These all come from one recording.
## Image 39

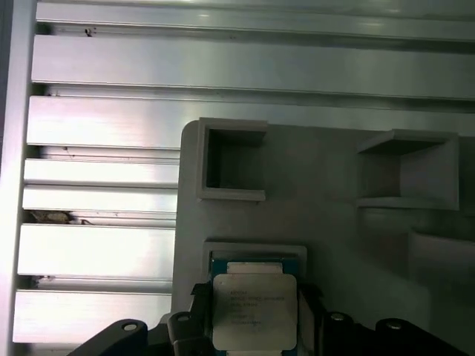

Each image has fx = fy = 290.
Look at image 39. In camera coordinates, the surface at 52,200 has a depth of 18.0 cm.
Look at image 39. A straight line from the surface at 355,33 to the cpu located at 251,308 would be 18.0 cm long.
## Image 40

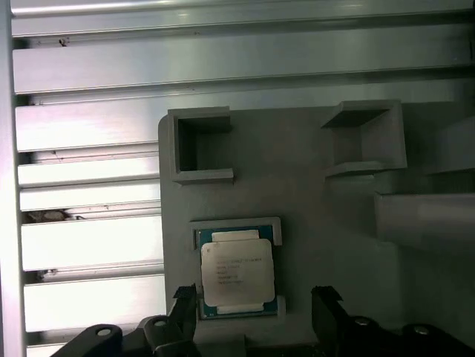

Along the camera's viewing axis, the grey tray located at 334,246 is 19.3 cm out.
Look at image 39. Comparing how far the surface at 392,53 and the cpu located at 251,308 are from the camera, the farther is the surface at 392,53.
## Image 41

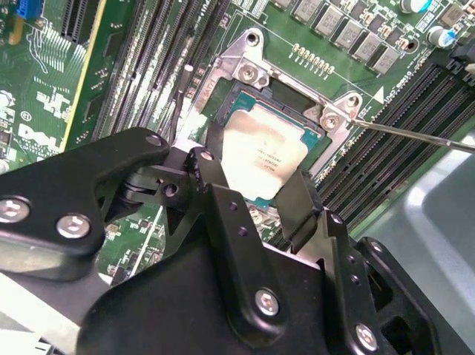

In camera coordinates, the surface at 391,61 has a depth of 12.7 cm.
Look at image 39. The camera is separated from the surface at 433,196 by 15.0 cm.
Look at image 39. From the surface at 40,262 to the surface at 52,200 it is 3.8 cm.
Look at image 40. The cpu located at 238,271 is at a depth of 17.6 cm.
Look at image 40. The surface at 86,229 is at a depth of 19.6 cm.
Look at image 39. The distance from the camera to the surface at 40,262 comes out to 17.7 cm.
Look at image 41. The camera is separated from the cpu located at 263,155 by 15.0 cm.
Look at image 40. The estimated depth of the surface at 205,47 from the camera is 20.2 cm.
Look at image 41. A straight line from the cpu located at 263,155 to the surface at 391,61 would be 7.0 cm long.
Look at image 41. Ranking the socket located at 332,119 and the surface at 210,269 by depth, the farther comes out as the socket located at 332,119.
